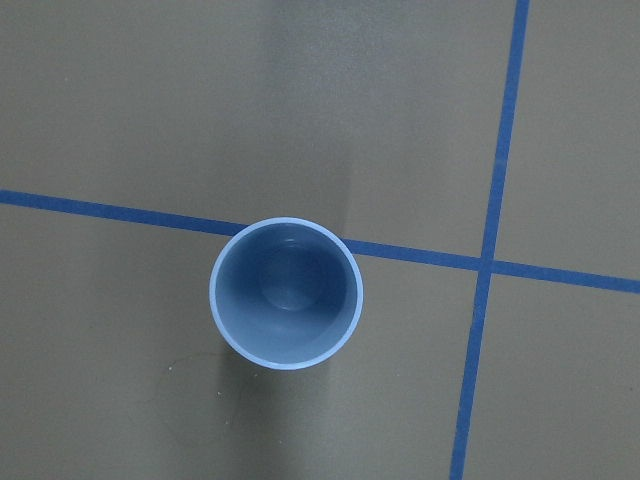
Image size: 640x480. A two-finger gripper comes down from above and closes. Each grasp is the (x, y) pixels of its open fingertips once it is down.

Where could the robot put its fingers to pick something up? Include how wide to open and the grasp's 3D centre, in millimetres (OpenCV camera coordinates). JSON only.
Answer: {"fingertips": [[207, 284], [359, 251]], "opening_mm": 90, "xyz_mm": [-21, 17, 268]}

